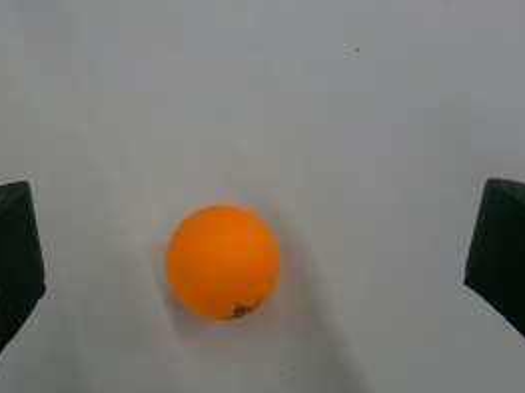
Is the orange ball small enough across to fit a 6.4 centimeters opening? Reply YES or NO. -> YES
